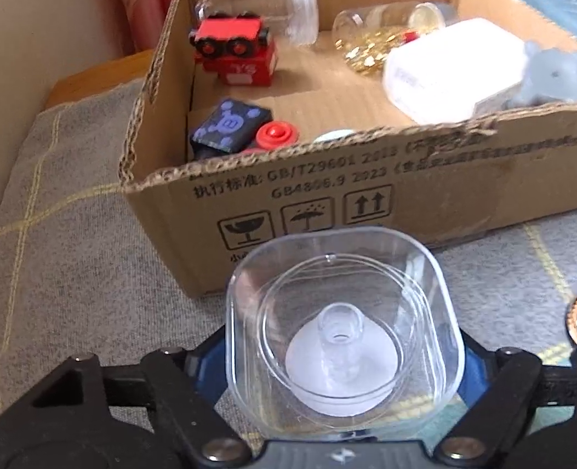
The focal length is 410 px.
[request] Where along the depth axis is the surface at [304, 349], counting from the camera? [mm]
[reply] About 139 millimetres.
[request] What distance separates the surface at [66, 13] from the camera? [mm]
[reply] About 407 millimetres.
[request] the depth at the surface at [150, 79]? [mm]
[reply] About 185 millimetres.
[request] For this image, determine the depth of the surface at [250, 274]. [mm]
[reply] About 141 millimetres.
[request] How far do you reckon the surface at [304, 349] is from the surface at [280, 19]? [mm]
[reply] About 266 millimetres.
